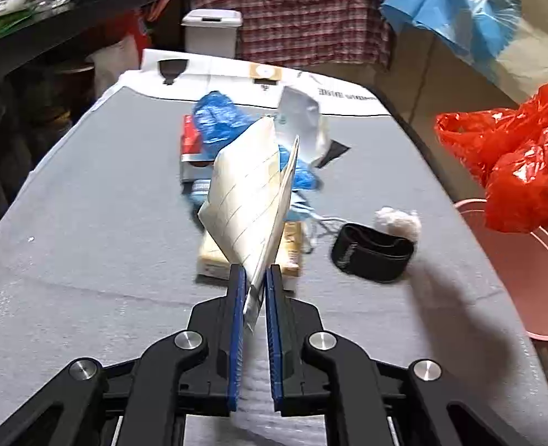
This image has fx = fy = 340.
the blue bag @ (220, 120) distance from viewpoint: 0.275 metres.
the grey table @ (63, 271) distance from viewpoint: 0.221 metres.
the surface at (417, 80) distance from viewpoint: 0.998 metres.
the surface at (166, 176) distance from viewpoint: 0.330 metres.
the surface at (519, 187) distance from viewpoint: 0.119 metres.
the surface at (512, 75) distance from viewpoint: 0.489 metres.
